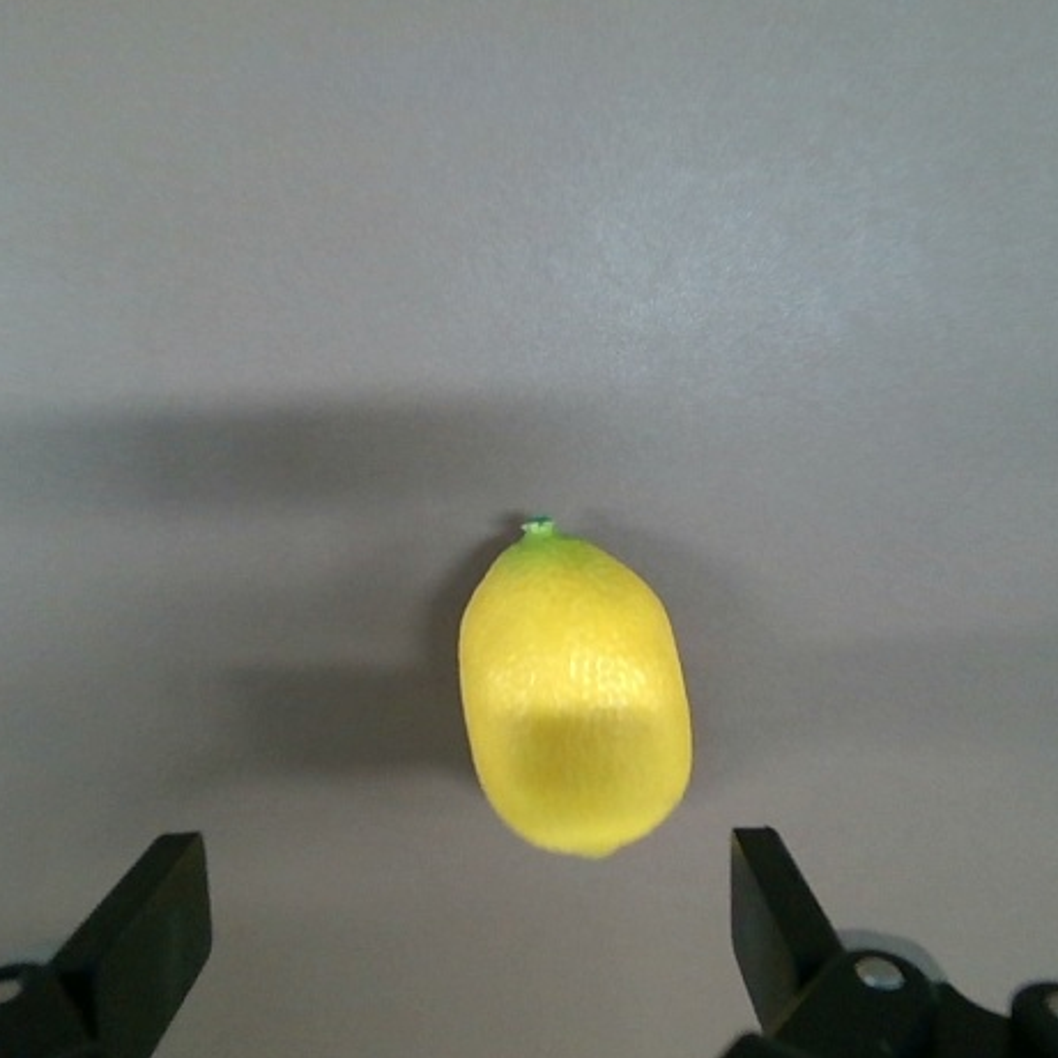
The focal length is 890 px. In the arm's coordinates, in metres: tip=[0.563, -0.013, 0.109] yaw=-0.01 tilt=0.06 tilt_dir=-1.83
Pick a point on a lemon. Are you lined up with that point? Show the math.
Lemon: at (566, 652)
Spot straight below the gripper: (486, 726)
Error right in the picture ≈ 0.020 m
Error up in the picture ≈ 0.019 m
Picture right, in the arm's axes = (cos(yaw), sin(yaw)) = (cos(-0.01), sin(-0.01)) = (1.000, -0.010)
Picture up, in the arm's axes = (-sin(yaw), cos(yaw)) = (0.010, 1.000)
Move = error right * picture right + error up * picture up = 0.020 * (1.000, -0.010) + 0.019 * (0.010, 1.000) = (0.020, 0.019) m
New position = tip + move = (0.563, -0.013) + (0.020, 0.019) = (0.583, 0.006) m
Length of the move = sqrt(0.020^2 + 0.019^2) = 0.028 m
Lined up (within 0.02 m)? 0.028 >= 0.02, so no
